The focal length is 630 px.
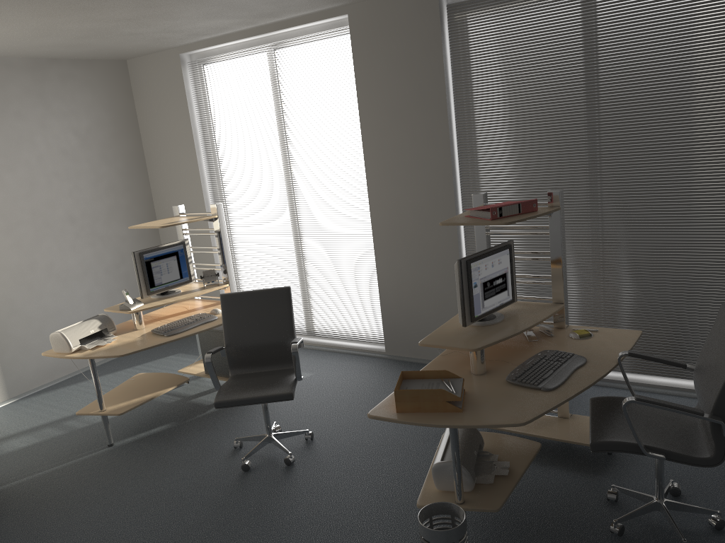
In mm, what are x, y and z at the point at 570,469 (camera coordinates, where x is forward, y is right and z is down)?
(3620, 1198, 1141)

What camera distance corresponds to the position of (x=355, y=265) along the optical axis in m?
5.83

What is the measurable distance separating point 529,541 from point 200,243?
4662mm

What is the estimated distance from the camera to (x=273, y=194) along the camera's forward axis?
19.7 feet

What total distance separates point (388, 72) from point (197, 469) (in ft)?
10.7

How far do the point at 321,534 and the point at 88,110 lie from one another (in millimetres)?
4846

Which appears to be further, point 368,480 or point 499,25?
point 499,25

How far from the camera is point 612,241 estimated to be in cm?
441

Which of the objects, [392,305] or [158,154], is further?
[158,154]

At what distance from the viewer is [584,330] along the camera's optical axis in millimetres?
3656

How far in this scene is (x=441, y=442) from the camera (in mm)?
3245

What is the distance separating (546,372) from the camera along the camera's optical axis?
314 centimetres

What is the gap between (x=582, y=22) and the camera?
13.6 ft

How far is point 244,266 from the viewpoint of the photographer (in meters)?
6.45

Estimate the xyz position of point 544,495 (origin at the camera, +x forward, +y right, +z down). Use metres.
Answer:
(3.40, 0.99, 1.22)

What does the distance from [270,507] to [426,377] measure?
1271 mm

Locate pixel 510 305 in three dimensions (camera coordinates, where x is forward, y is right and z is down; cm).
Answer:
(382, 90, 21)

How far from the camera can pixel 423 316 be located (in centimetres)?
534

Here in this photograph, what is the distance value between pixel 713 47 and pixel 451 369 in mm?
2537

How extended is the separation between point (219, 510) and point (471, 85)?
133 inches

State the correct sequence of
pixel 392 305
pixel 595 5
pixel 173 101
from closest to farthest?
pixel 595 5 < pixel 392 305 < pixel 173 101

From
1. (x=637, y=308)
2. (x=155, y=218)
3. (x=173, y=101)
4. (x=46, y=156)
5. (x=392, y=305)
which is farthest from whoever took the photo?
(x=155, y=218)
